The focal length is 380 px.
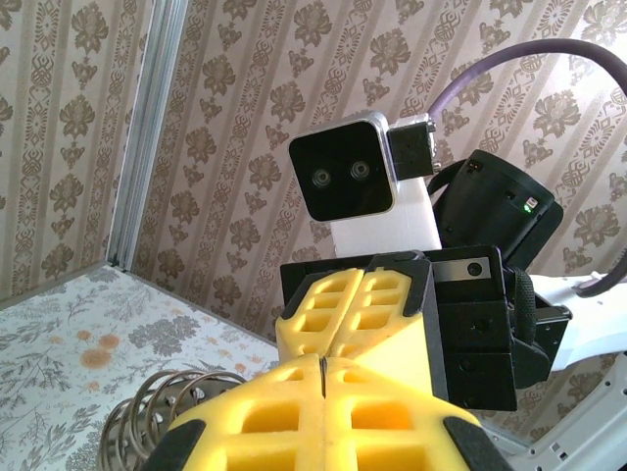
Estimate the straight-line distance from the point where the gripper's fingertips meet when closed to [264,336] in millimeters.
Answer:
769

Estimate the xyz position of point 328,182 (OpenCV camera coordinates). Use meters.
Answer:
(0.005, -0.024, 0.172)

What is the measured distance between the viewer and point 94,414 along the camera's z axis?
48.5cm

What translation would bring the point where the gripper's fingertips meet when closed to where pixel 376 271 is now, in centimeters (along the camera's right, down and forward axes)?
(2.2, -2.0, 5.7)

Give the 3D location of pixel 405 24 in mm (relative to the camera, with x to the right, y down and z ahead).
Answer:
(143, -343, 614)

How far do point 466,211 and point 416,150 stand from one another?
7.9 cm

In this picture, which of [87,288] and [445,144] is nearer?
[445,144]

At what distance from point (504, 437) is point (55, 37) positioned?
100.1 cm

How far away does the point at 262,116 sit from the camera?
70.8 centimetres

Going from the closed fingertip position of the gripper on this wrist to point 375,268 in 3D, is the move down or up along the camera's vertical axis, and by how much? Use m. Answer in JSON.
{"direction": "up", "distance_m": 0.021}

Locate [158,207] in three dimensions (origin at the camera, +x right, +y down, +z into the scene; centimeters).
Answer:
(-33.9, -6.1, 81.3)

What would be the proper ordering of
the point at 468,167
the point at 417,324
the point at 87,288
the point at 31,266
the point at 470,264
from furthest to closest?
1. the point at 87,288
2. the point at 31,266
3. the point at 468,167
4. the point at 470,264
5. the point at 417,324

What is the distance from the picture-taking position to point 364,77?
0.648 metres

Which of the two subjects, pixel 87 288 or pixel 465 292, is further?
pixel 87 288

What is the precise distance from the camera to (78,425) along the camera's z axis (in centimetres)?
46.5

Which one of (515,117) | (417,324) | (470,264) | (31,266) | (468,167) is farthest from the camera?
(31,266)

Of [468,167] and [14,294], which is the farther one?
[14,294]

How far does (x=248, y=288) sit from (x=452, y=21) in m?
0.614

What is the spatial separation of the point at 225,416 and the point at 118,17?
73.4 cm

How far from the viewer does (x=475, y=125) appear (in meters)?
0.627

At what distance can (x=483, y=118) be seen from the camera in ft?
2.039

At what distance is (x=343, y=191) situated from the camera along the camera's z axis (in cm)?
17.2

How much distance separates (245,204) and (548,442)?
0.600 meters

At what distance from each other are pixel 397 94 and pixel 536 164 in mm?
255

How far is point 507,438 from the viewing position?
727 mm

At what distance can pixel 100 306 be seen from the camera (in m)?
0.667

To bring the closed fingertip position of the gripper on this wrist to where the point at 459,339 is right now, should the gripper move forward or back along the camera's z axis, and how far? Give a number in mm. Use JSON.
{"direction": "forward", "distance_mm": 68}
